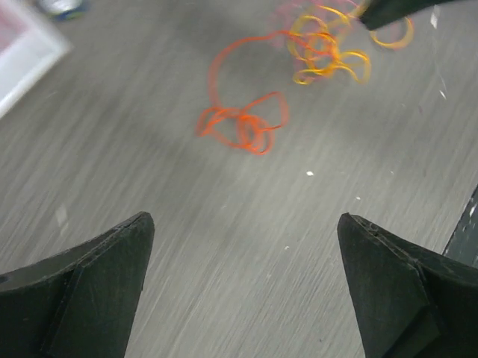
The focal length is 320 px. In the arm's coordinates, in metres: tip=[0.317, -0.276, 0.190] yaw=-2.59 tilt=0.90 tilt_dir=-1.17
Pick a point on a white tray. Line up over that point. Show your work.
White tray: at (29, 48)
Spot straight below the gripper: (219, 201)
Gap right in the image: about -0.149 m
Gap up in the image: about 0.120 m
Image right, in the arm's axes = (cos(yaw), sin(yaw)) = (cos(-2.59), sin(-2.59)) = (-0.852, -0.524)
Image up, in the arm's axes = (-sin(yaw), cos(yaw)) = (0.524, -0.852)
Move = gap right * image right + gap up * image up = -0.149 * (-0.852, -0.524) + 0.120 * (0.524, -0.852) = (0.190, -0.024) m
Target = tip + move = (0.317, -0.276) + (0.190, -0.024) = (0.507, -0.300) m
Length of the move = sqrt(0.190^2 + (-0.024)^2) = 0.192 m
Already lined up (within 0.02 m)? 0.192 >= 0.02, so no
